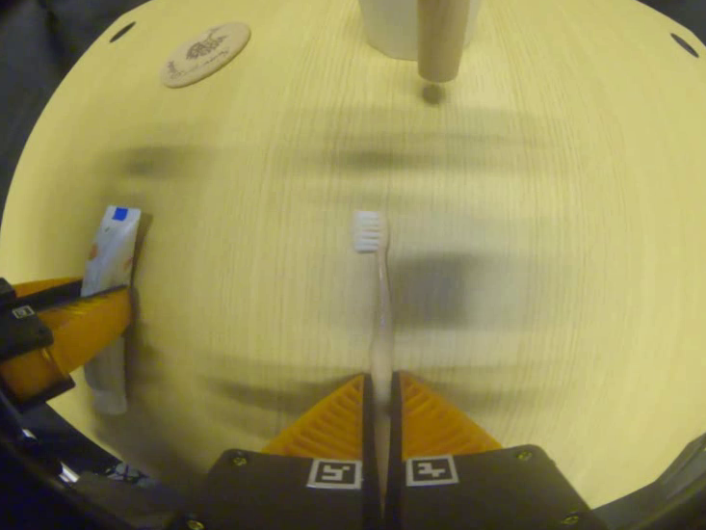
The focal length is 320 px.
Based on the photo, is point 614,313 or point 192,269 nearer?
point 614,313

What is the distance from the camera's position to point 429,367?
14.0cm

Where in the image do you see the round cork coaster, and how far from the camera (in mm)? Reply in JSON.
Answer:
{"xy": [204, 54], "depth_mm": 182}

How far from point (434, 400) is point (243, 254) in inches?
4.91

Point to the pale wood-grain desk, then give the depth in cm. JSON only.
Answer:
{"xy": [580, 224], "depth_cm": 13.2}

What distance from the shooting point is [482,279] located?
0.14 meters

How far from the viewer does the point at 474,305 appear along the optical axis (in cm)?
13.9

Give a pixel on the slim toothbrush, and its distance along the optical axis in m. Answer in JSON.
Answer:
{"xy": [383, 334], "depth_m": 0.144}

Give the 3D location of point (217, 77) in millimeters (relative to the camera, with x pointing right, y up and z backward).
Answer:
(-109, 159, -180)

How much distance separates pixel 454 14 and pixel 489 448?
183 mm

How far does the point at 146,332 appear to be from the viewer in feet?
0.56

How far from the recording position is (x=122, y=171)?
187mm

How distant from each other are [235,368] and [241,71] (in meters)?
0.23

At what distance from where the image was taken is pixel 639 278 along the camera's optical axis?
121mm

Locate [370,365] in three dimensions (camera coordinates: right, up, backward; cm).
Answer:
(0.8, -5.6, -14.5)

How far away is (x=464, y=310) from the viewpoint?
0.14 meters

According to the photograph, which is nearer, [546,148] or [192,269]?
[546,148]

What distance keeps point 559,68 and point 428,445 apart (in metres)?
0.26

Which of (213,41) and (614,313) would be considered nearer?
(614,313)

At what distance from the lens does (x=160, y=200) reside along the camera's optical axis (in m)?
0.18
